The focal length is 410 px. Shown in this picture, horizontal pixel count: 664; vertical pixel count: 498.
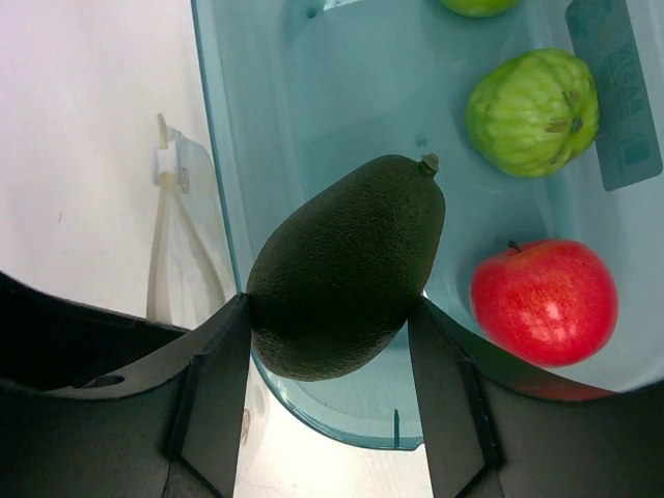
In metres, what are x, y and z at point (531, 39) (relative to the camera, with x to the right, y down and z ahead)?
(0.141, -0.154, 0.290)

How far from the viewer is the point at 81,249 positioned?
1.113ft

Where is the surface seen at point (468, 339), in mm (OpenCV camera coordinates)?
(33, 21, 100)

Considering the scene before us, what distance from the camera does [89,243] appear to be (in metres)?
0.338

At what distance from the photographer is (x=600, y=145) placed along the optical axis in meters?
0.256

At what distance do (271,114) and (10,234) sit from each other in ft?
0.828

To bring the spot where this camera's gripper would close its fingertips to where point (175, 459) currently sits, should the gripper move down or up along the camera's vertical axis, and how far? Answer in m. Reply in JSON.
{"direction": "down", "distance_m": 0.017}

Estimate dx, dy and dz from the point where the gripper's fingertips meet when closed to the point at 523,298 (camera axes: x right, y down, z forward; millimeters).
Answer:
(104, 5, 71)

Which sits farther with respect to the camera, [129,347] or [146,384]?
[129,347]

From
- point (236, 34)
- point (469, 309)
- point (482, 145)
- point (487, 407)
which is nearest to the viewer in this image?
point (487, 407)

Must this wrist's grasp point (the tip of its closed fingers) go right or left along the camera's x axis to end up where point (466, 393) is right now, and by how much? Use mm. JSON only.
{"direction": "right", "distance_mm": 28}

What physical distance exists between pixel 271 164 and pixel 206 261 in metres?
0.093

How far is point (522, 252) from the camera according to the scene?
0.769 feet

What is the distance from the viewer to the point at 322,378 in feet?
0.438

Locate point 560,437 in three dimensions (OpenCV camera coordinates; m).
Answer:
(0.029, 0.024, 0.052)

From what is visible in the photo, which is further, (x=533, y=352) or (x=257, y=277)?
(x=533, y=352)

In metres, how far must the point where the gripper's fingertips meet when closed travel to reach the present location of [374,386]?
0.125

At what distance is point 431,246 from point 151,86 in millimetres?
302

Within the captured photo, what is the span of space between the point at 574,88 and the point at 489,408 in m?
0.216

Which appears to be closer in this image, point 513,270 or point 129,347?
point 129,347

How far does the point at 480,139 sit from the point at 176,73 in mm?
245

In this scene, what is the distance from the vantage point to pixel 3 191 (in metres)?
0.350

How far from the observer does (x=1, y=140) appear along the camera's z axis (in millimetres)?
351

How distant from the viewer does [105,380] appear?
7.6cm

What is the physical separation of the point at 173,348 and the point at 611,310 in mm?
223

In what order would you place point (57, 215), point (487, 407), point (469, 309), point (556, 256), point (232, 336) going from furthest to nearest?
point (57, 215)
point (469, 309)
point (556, 256)
point (232, 336)
point (487, 407)

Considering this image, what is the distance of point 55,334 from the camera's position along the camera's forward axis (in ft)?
0.367
